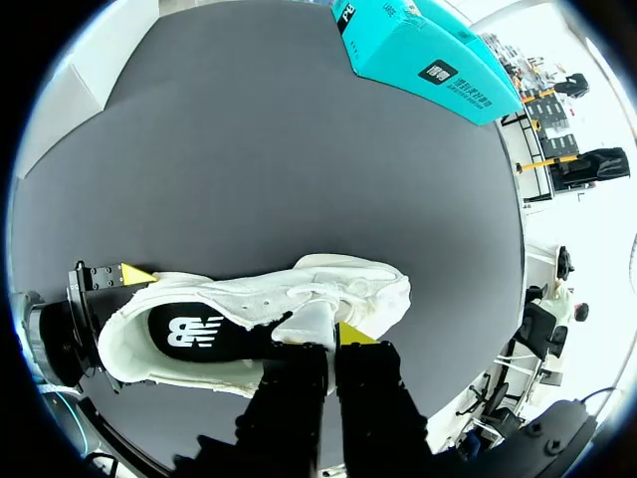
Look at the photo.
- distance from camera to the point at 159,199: 162 mm
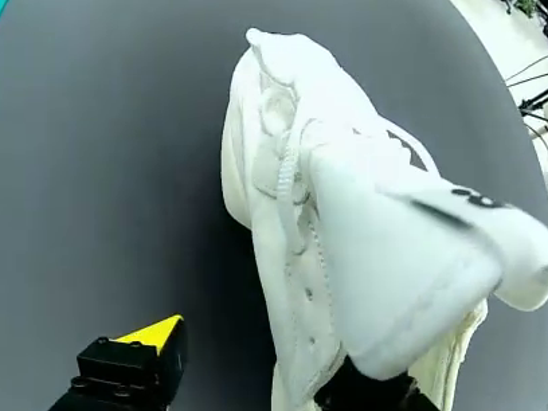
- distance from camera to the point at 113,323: 153 mm
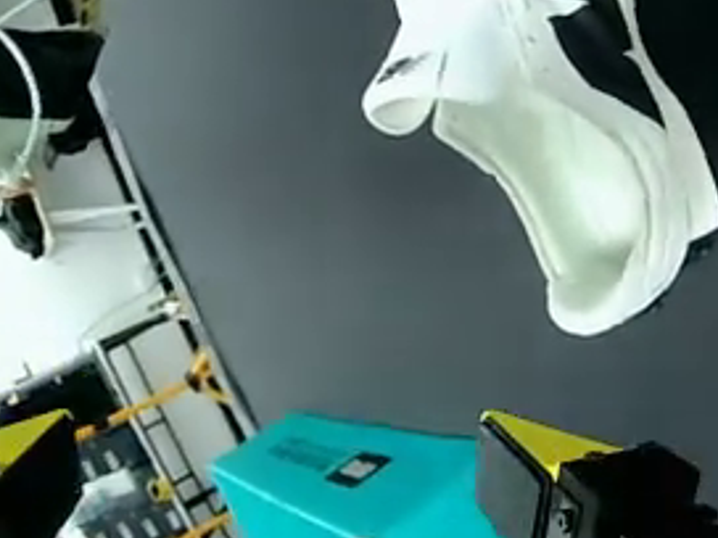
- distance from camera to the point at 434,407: 546 mm
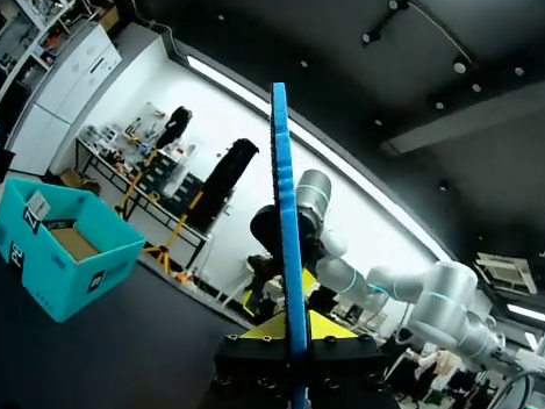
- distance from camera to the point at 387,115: 2876 mm
